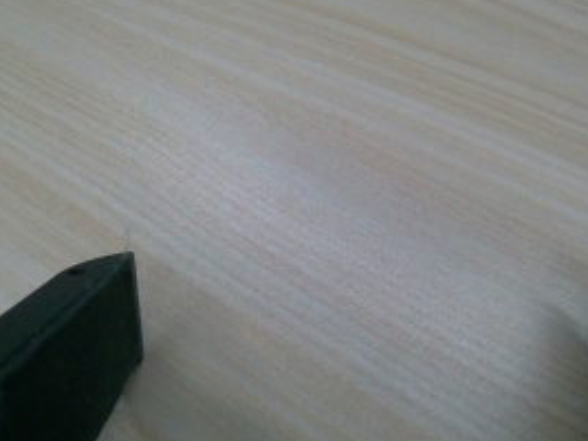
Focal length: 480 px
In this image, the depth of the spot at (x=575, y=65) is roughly 13.3 centimetres.
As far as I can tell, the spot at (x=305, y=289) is 10.4 centimetres from the camera.
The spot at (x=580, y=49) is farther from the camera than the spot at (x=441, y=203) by 2.2 centimetres.
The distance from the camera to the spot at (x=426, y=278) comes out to 10.4 centimetres.
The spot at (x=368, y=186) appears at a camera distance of 11.6 centimetres.
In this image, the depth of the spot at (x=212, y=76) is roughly 13.6 centimetres.
